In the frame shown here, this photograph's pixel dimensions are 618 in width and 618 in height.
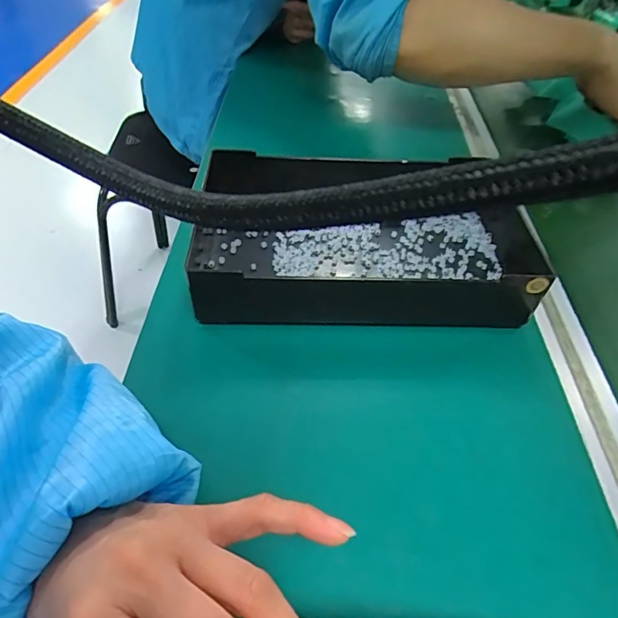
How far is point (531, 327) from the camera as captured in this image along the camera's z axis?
35.8cm

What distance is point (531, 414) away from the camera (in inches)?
12.20

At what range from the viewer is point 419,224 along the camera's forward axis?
1.407 ft

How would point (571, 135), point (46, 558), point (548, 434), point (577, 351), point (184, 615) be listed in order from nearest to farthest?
point (184, 615)
point (46, 558)
point (548, 434)
point (577, 351)
point (571, 135)

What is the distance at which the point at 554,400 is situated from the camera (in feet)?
1.040

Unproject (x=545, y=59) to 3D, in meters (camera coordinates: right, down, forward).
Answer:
(0.227, -0.239, 0.448)

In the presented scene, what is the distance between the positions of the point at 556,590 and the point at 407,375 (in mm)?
146

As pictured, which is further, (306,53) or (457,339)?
(306,53)

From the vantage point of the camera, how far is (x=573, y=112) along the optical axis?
1.814ft

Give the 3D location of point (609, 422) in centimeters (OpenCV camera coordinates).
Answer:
(20.2, 7.6, 31.4)

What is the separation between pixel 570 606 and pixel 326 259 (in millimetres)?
278

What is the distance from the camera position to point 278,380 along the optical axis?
325mm

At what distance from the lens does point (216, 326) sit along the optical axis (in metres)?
0.350

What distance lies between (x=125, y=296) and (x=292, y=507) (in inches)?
54.99

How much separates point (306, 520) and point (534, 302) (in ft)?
0.800

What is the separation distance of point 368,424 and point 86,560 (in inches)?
6.88

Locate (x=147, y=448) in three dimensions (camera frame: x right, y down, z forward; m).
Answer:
(-0.079, 0.068, 0.229)

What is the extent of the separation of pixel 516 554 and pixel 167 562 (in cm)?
18.1

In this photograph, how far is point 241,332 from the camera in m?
0.351

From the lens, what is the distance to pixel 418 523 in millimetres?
258

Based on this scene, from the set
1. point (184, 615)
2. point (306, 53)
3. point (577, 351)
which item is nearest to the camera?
point (184, 615)

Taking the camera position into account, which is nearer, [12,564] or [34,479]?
[12,564]

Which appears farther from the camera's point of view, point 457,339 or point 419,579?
point 457,339
